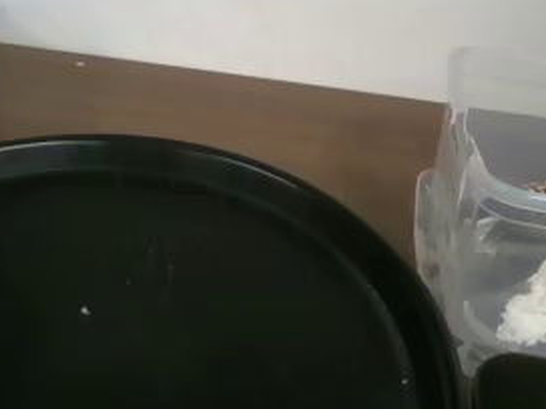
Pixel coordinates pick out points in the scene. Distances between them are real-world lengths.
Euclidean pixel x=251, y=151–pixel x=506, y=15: 25.8 centimeters
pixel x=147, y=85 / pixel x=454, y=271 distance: 34.9 centimeters
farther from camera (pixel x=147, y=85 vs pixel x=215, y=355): Pixel x=147, y=85
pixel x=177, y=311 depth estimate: 34.5 centimeters
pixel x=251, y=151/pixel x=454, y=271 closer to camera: Pixel x=454, y=271
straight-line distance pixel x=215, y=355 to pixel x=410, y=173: 24.3 centimeters
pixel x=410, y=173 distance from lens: 50.2 centimeters
